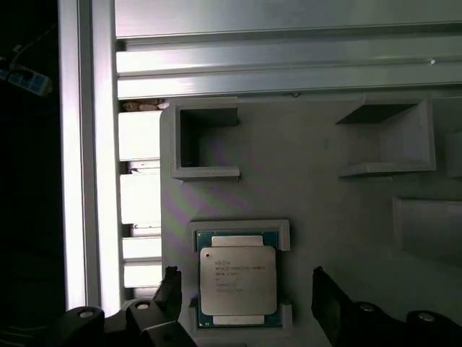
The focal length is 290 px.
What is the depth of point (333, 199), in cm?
17.2
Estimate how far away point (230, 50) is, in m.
0.183
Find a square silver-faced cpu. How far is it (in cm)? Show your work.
Pixel: (238, 275)
Edge pixels: (200, 282), (275, 279)
Size in the image = √((275 − 200)² + (282 − 279)²) = 75 px
Actual size ≈ 4.1 cm
Distance from the camera = focal length × actual size / size in the image = 290 × 4.1 / 75 = 15.9 cm
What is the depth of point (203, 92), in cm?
18.2
